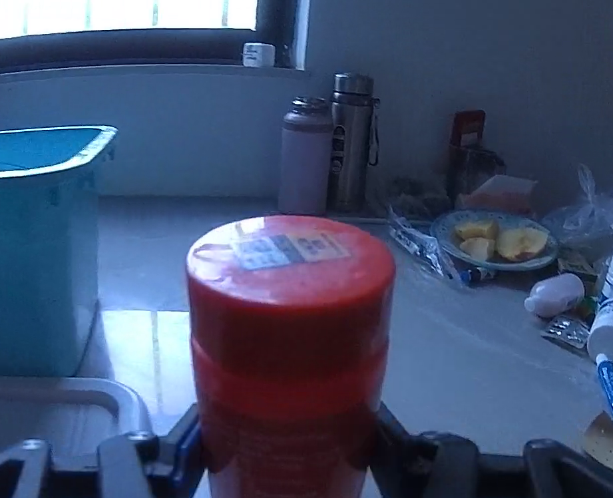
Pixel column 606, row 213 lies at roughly 71 centimeters from the camera.
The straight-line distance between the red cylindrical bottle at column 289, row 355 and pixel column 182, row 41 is 99 centimeters.
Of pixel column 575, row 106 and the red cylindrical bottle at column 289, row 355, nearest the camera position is the red cylindrical bottle at column 289, row 355.
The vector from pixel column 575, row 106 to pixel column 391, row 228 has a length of 60 centimeters.
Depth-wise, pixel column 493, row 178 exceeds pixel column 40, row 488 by 75 centimeters.
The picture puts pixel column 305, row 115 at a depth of 79 centimeters.
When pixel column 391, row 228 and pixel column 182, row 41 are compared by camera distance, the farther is pixel column 182, row 41.
